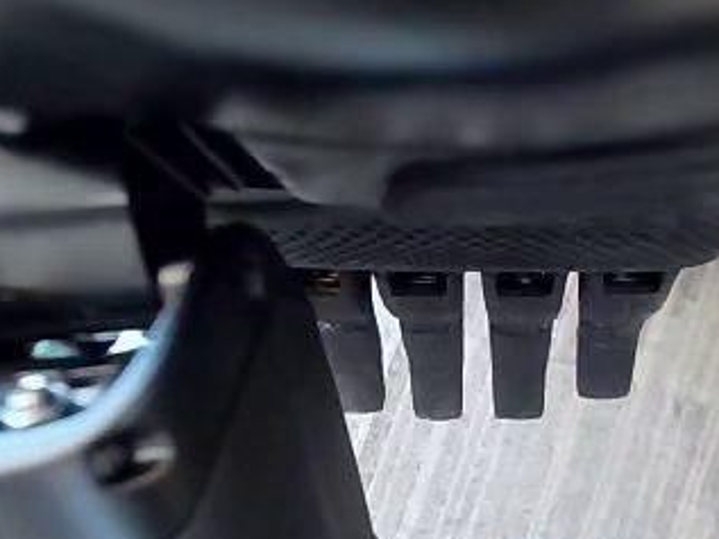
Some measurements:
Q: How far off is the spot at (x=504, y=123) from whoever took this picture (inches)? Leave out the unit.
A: 2.2
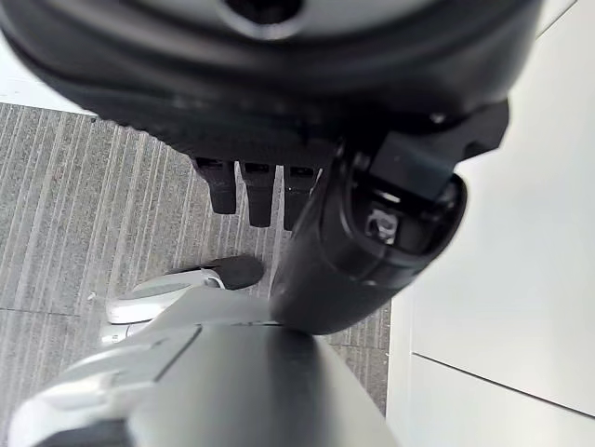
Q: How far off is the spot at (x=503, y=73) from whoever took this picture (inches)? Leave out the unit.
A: 1.9
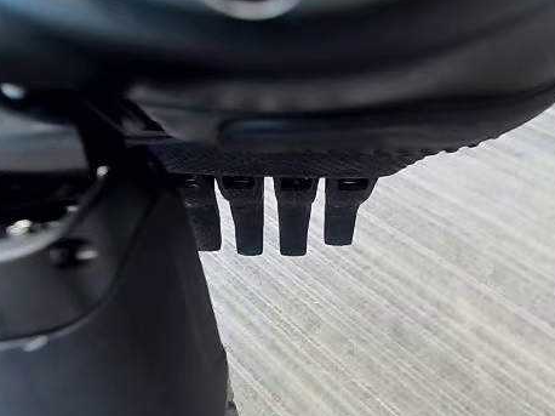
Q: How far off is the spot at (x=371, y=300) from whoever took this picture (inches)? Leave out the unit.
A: 23.7
